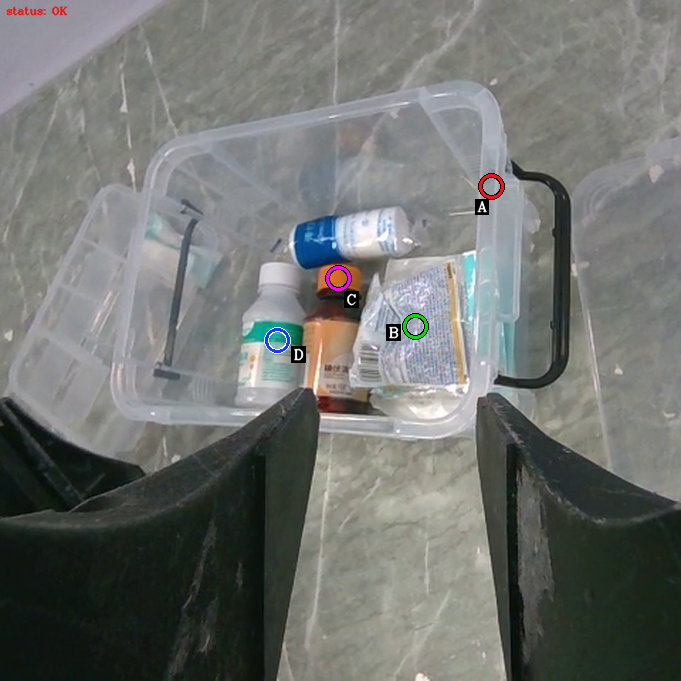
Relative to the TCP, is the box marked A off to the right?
yes

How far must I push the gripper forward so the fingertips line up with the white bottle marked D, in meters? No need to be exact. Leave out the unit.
0.15

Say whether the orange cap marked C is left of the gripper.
yes

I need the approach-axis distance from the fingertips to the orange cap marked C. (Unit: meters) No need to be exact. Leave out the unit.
0.18

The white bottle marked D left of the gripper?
yes

